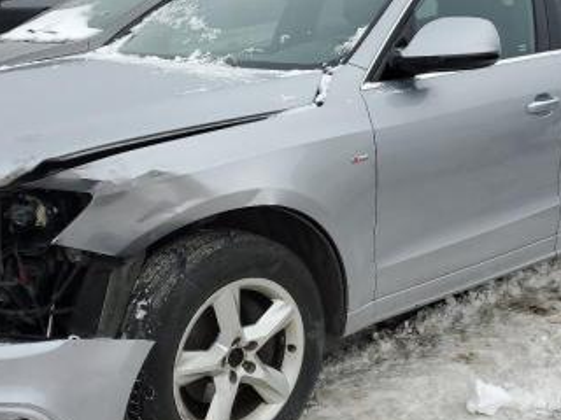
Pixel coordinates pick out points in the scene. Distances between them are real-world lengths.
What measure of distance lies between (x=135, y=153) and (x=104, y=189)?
17 cm

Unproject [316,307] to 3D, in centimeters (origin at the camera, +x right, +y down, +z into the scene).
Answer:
(12, 33, 304)

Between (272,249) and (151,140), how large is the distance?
0.53m

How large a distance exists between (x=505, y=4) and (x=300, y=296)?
175 centimetres

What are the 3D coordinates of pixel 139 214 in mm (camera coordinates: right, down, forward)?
(-400, 13, 2511)

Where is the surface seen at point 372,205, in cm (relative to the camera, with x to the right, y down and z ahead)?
(33, -2, 315)

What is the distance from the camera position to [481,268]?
3718mm

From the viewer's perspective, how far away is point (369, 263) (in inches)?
126

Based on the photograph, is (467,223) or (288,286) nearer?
(288,286)

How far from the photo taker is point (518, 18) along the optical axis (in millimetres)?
3898

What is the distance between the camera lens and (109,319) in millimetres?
2475

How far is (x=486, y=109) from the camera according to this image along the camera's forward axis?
353 cm

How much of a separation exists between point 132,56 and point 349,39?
38.6 inches

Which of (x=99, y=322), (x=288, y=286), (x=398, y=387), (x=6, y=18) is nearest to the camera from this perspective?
(x=99, y=322)

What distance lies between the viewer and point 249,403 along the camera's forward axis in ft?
9.93

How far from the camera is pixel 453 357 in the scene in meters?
3.80

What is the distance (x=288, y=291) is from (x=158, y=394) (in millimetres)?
573

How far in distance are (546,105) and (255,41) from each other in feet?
4.18

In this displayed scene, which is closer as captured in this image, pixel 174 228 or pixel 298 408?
pixel 174 228

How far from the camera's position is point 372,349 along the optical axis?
389cm

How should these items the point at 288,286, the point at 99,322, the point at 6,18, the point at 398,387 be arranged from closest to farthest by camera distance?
the point at 99,322 → the point at 288,286 → the point at 398,387 → the point at 6,18

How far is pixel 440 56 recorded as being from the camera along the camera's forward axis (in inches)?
125
